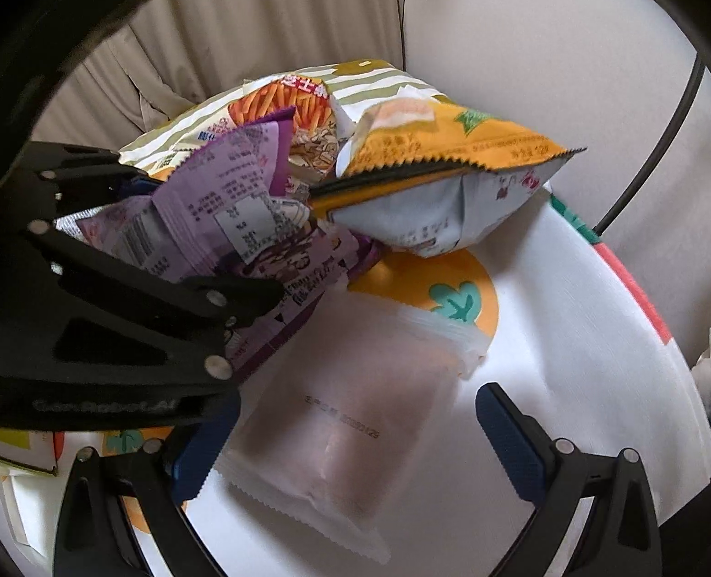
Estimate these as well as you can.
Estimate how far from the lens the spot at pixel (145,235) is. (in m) 0.101
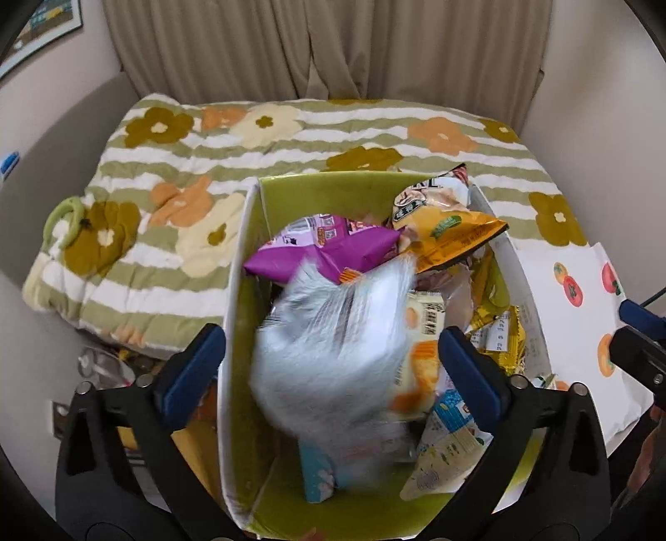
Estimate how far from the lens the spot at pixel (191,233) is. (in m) 0.665
